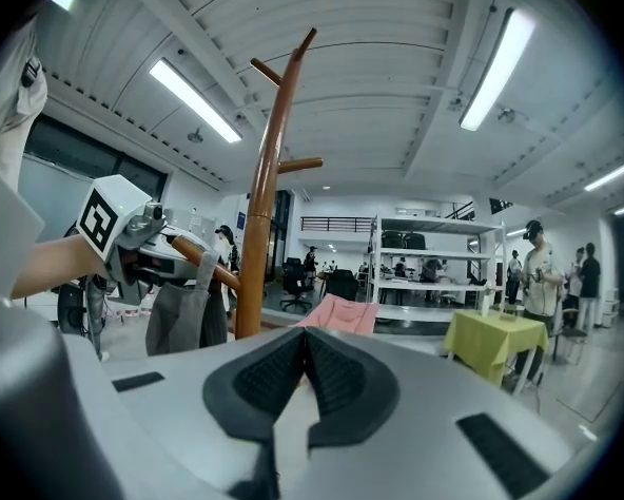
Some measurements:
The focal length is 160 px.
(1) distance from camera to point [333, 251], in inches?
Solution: 228.2 inches.
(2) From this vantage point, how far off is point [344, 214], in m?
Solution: 5.221 metres.
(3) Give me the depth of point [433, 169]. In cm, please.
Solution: 207.5 centimetres.
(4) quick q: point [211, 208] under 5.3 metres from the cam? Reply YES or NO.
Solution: YES.
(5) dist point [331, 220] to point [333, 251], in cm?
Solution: 113.8 centimetres.
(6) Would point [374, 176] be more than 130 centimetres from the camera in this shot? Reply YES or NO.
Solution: YES.
